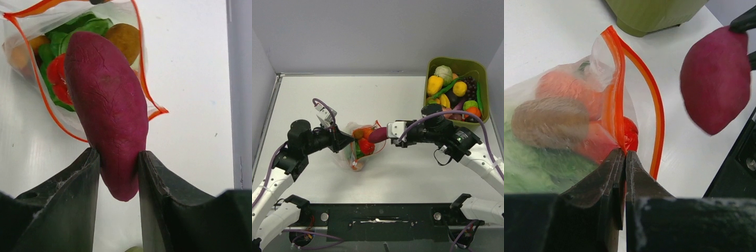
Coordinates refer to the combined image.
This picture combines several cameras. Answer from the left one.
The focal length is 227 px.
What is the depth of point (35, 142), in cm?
35.8
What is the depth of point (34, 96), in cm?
36.4
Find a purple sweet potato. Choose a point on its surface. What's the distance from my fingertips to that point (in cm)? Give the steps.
Where the fingertips would meet: at (119, 152), depth ≈ 14.9 cm
Purple sweet potato: at (109, 105), depth ≈ 13.3 cm
Ahead = object depth - fingertip depth = 13.3 - 14.9 = -1.6 cm
Right of the fingertips ≈ -0.5 cm
Down from the fingertips ≈ -3.0 cm
Distance = sqrt(ahead^2 + right^2 + down^2) = sqrt((-1.6)^2 + (-0.5)^2 + (-3.0)^2) = 3.4 cm
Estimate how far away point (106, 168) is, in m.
0.148
